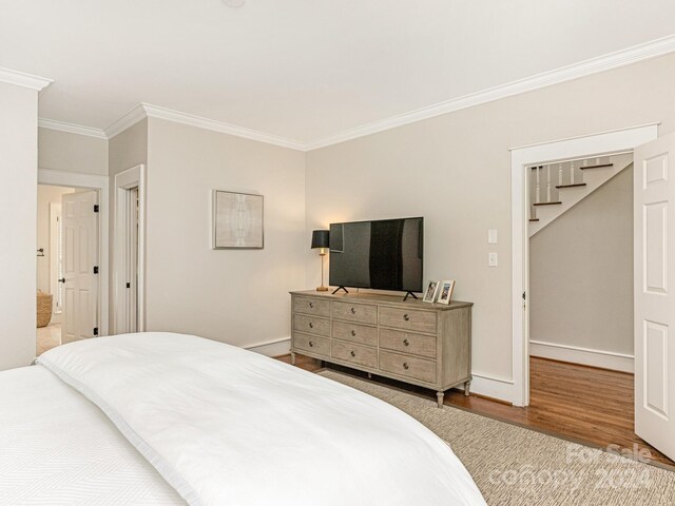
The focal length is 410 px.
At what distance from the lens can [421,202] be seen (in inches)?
157

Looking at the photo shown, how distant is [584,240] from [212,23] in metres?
4.35

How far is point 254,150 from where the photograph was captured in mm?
4680

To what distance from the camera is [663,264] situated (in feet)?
8.10

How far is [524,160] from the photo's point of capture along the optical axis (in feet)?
10.8

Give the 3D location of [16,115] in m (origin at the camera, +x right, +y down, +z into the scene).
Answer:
(-2.50, -1.07, 3.17)

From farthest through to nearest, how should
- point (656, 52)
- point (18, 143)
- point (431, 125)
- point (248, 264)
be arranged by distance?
1. point (248, 264)
2. point (431, 125)
3. point (18, 143)
4. point (656, 52)

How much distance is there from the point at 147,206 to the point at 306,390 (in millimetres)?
3059

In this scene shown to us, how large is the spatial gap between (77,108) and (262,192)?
6.33ft

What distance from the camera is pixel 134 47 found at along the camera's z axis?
108 inches

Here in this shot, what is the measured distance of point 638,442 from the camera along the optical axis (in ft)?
8.71

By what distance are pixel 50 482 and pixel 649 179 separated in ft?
10.8

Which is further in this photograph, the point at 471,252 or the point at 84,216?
the point at 84,216

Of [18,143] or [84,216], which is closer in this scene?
[18,143]

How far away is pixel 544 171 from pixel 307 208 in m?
2.92

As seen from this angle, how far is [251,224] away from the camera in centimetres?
461

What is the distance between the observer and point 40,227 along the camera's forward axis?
290 inches

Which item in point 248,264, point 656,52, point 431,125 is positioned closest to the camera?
point 656,52

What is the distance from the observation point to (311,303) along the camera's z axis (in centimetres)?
432

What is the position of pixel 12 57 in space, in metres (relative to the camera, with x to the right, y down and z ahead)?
(-2.29, -1.38, 2.88)

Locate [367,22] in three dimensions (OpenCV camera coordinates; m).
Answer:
(0.18, -1.37, 2.42)

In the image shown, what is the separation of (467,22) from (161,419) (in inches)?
102

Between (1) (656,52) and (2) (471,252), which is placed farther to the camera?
(2) (471,252)
